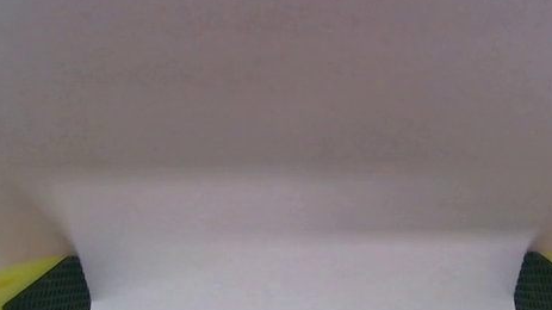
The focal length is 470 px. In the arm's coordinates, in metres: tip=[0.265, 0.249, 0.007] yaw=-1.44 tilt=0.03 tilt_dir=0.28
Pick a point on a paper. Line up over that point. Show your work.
Paper: at (299, 28)
Spot straight below the gripper: (301, 277)
Offset right in the image: about 0.001 m
Offset up in the image: about 0.051 m
Image right, in the arm's axes = (cos(yaw), sin(yaw)) = (cos(-1.44), sin(-1.44)) = (0.130, -0.991)
Image up, in the arm's axes = (-sin(yaw), cos(yaw)) = (0.991, 0.130)
Move = offset right * image right + offset up * image up = 0.001 * (0.130, -0.991) + 0.051 * (0.991, 0.130) = (0.051, 0.006) m
New position = tip + move = (0.265, 0.249) + (0.051, 0.006) = (0.316, 0.255) m
Distance to move = sqrt(0.051^2 + 0.006^2) = 0.051 m
Already lined up (within 0.02 m)? 0.051 >= 0.02, so no
